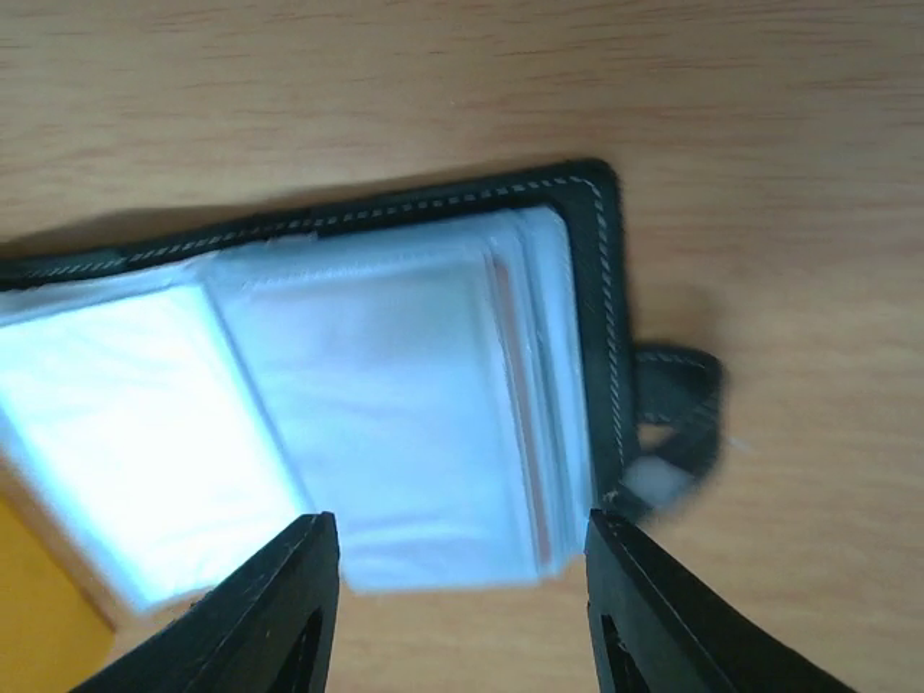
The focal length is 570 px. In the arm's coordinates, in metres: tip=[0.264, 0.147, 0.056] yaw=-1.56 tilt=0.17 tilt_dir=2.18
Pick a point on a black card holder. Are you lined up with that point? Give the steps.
Black card holder: at (646, 383)
Where the gripper would land: (484, 416)
Error right in the picture: about 0.035 m
Error up in the picture: about 0.006 m
Picture right, in the arm's axes = (cos(yaw), sin(yaw)) = (cos(-1.56), sin(-1.56)) = (0.011, -1.000)
Picture up, in the arm's axes = (-sin(yaw), cos(yaw)) = (1.000, 0.011)
Move = error right * picture right + error up * picture up = 0.035 * (0.011, -1.000) + 0.006 * (1.000, 0.011) = (0.006, -0.035) m
Goal = tip + move = (0.264, 0.147) + (0.006, -0.035) = (0.270, 0.112) m
Distance to move = sqrt(0.006^2 + (-0.035)^2) = 0.036 m
Lined up (within 0.02 m)? 0.036 >= 0.02, so no
